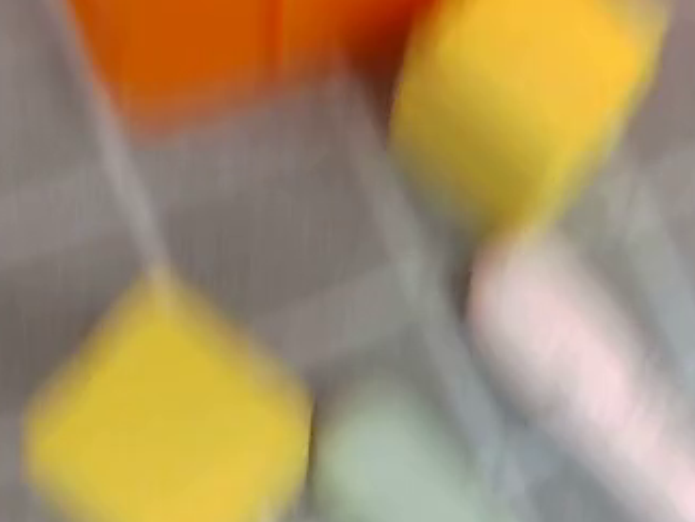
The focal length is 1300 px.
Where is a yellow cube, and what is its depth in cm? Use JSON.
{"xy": [529, 67], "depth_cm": 26.8}
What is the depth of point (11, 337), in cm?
26.4
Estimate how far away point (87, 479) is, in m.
0.224
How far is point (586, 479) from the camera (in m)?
0.281
